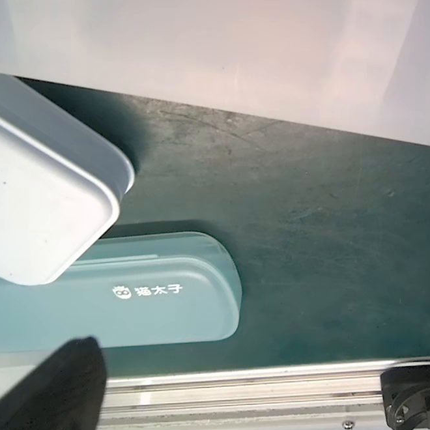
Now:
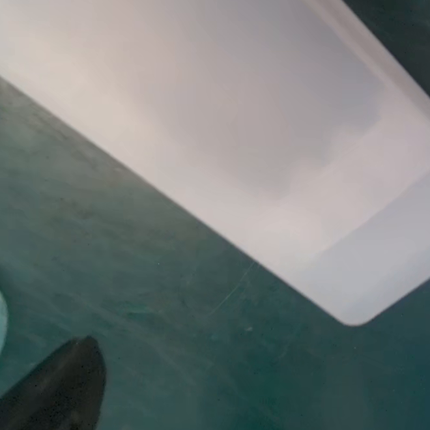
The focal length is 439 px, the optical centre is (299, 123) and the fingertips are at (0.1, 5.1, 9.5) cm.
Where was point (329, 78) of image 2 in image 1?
out of view
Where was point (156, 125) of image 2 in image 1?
[221, 71]
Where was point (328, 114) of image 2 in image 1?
out of view
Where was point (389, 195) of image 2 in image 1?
[406, 24]
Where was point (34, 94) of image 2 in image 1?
[151, 94]
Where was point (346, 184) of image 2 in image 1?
[367, 34]
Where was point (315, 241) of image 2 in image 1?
[372, 92]
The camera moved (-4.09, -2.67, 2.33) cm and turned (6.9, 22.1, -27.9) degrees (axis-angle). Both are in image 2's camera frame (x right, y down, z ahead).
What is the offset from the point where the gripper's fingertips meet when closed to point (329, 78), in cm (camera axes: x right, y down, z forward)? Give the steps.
In image 1: out of view, so can't triangulate
Depth ≈ 11.5 cm
Right of the camera = (x − centre x) × depth / focal length = (329 − 299) × 11.5 / 439 = 0.8 cm
Down from the camera = (y − centre y) × depth / focal length = (78 − 123) × 11.5 / 439 = -1.2 cm
Offset = (right, down, depth) − fingertips = (0.8, -1.2, 11.5) − (0.1, 5.1, 9.5) = (0.7, -6.3, 2.0) cm
Between the fingers? no
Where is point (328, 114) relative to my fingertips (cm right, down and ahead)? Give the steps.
In image 1: out of view, so can't triangulate
Depth ≈ 12.0 cm
Right of the camera = (x − centre x) × depth / focal length = (328 − 299) × 12.0 / 439 = 0.8 cm
Down from the camera = (y − centre y) × depth / focal length = (114 − 123) × 12.0 / 439 = -0.2 cm
Offset = (right, down, depth) − fingertips = (0.8, -0.2, 12.0) − (0.1, 5.1, 9.5) = (0.7, -5.3, 2.5) cm
Between the fingers? no
